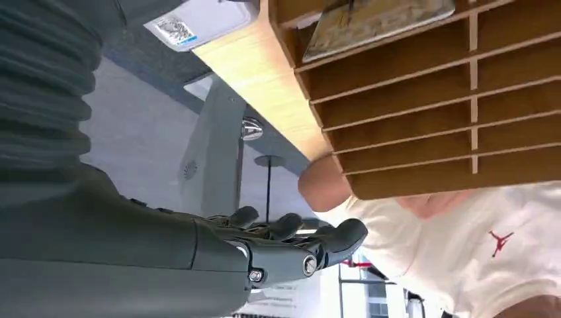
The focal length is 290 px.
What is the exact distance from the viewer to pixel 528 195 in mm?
550

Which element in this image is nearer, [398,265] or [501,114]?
[501,114]

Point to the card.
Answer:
(378, 20)

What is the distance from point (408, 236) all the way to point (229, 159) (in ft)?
3.285

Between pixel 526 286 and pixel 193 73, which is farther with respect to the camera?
pixel 193 73

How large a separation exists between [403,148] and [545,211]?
1.775 ft

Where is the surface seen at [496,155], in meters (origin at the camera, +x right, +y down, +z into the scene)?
(0.159, -0.004, 0.210)

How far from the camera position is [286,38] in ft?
0.521

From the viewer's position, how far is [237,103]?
4.842ft

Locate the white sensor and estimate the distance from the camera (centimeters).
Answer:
[199,20], 20.5 centimeters

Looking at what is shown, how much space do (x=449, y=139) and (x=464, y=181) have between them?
0.035 m

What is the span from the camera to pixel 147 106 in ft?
5.602

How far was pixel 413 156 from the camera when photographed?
21.0 cm

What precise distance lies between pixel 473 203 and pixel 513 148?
0.435 meters

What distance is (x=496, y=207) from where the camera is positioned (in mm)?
541

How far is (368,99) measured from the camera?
0.648 ft

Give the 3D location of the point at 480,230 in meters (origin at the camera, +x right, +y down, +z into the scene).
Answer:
(0.379, 0.133, 0.538)

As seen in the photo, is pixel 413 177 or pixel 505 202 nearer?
pixel 413 177

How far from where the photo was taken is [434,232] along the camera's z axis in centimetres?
55.7
